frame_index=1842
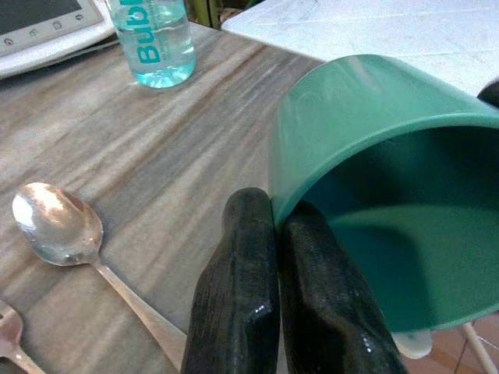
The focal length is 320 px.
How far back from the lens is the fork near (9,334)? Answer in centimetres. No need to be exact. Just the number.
16
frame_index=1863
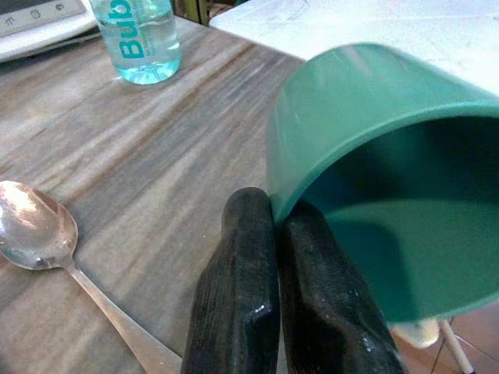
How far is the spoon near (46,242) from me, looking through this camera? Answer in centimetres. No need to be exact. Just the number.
18
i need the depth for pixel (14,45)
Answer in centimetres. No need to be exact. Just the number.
31
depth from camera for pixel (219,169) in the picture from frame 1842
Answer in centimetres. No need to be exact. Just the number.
24
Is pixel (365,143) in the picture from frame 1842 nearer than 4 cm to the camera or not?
no
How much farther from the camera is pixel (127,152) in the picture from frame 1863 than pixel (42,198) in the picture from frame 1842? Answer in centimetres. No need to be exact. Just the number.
6
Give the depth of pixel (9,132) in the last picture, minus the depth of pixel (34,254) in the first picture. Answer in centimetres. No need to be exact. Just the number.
7
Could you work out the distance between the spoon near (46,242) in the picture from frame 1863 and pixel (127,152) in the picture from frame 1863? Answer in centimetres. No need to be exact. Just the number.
9
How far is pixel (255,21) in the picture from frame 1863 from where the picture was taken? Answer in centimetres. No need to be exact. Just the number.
41
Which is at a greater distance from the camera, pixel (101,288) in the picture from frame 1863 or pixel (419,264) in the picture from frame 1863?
pixel (101,288) in the picture from frame 1863
